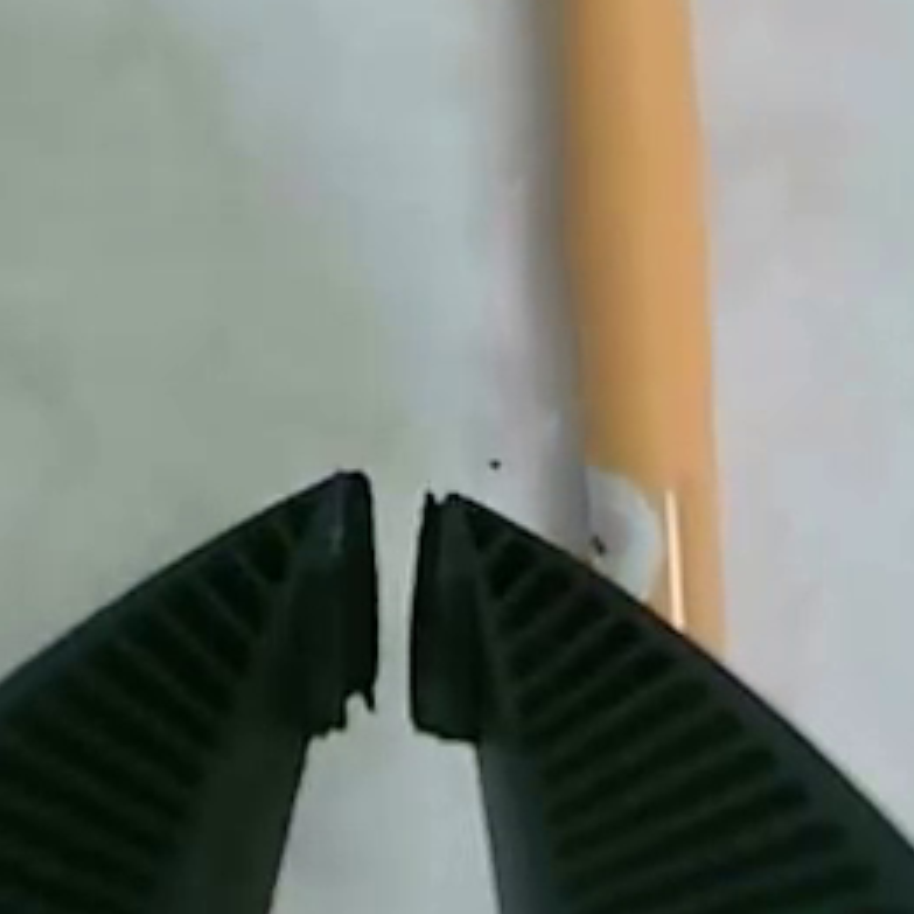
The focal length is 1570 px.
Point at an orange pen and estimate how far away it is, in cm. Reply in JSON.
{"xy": [625, 96], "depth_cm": 13.6}
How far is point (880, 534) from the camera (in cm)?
14.9
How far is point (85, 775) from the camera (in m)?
0.09
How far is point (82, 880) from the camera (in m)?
0.09
